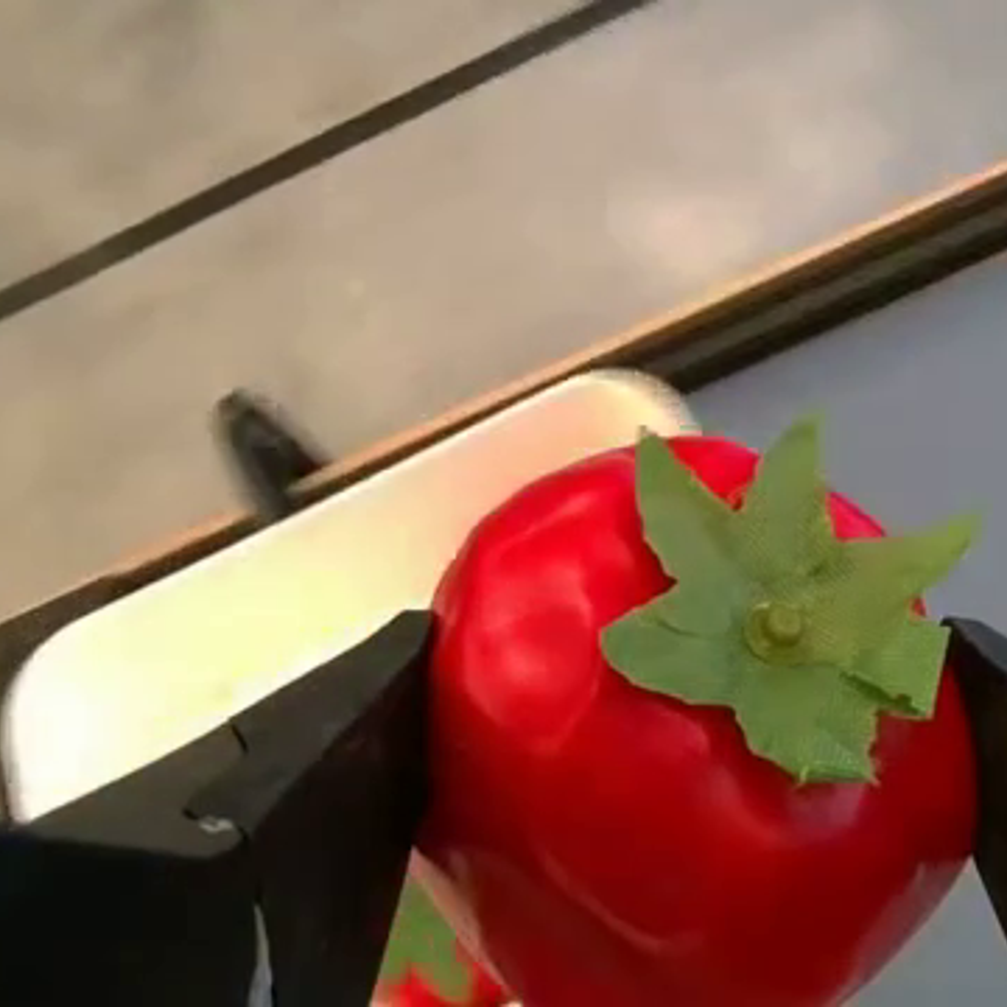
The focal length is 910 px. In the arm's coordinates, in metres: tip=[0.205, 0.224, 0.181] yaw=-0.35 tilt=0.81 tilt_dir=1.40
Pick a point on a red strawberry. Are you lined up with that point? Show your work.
Red strawberry: pixel (647, 756)
Where the gripper would land if lowered straight down: (681, 671)
Gap right in the image: about -0.001 m
Gap up in the image: about -0.014 m
Image right, in the arm's axes = (cos(yaw), sin(yaw)) = (cos(-0.35), sin(-0.35)) = (0.939, -0.343)
Image up, in the arm's axes = (-sin(yaw), cos(yaw)) = (0.343, 0.939)
Move = gap right * image right + gap up * image up = -0.001 * (0.939, -0.343) + (-0.014) * (0.343, 0.939) = (-0.006, -0.013) m
Goal = tip + move = (0.205, 0.224) + (-0.006, -0.013) = (0.199, 0.211) m
Length of the move = sqrt((-0.006)^2 + (-0.013)^2) = 0.014 m
Lined up (within 0.02 m)? 0.014 < 0.02, so yes
